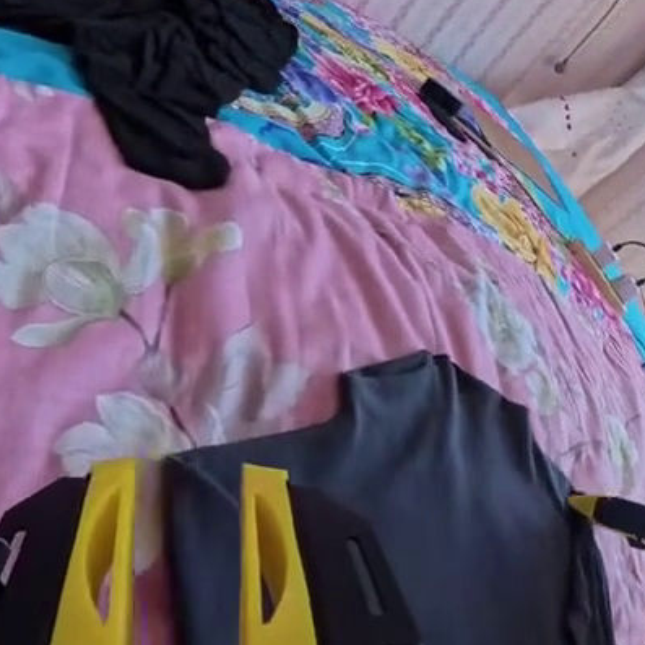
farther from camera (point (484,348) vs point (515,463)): point (484,348)
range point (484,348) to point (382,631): 403 millimetres
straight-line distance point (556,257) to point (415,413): 713 millimetres
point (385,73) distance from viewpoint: 938 millimetres
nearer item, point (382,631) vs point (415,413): point (382,631)
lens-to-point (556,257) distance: 886 millimetres
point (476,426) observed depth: 368 millimetres
